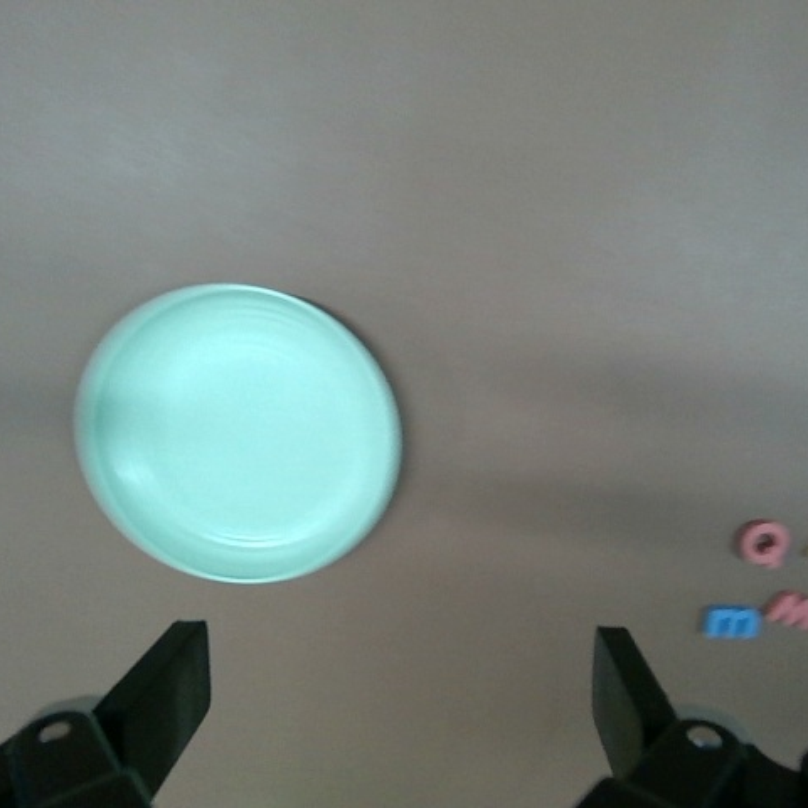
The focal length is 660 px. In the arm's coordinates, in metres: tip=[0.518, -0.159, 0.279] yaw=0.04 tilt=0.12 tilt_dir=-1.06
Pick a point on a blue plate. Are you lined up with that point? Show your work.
Blue plate: pixel (239, 436)
Spot straight below the gripper: (405, 419)
Offset right in the picture ≈ -0.111 m
Offset up in the picture ≈ -0.007 m
Picture right, in the arm's axes = (cos(yaw), sin(yaw)) = (cos(0.04), sin(0.04)) = (0.999, 0.040)
Picture up, in the arm's axes = (-sin(yaw), cos(yaw)) = (-0.040, 0.999)
Move = offset right * picture right + offset up * picture up = -0.111 * (0.999, 0.040) + (-0.007) * (-0.040, 0.999) = (-0.111, -0.011) m
New position = tip + move = (0.518, -0.159) + (-0.111, -0.011) = (0.407, -0.170) m
Distance to move = sqrt((-0.111)^2 + (-0.011)^2) = 0.112 m
Lined up (within 0.02 m)? 0.112 >= 0.02, so no
